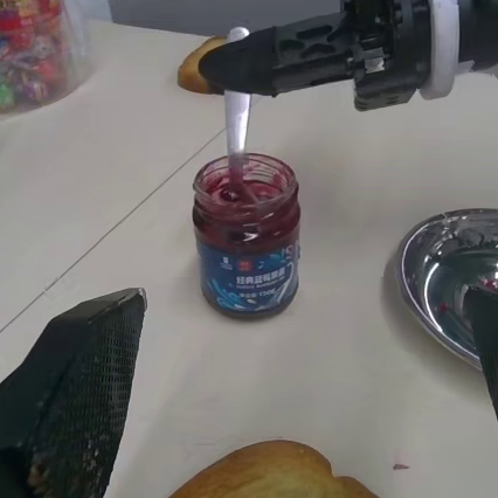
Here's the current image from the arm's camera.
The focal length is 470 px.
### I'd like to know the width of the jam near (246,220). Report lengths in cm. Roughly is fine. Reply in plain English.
The jam near (246,220): about 5 centimetres.

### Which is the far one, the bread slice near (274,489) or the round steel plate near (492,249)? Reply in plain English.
The round steel plate is the farther one.

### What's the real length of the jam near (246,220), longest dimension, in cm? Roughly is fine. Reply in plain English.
It's about 9 centimetres long.

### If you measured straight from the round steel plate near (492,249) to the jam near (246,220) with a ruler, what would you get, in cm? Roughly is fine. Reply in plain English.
Estimated: 17 centimetres.

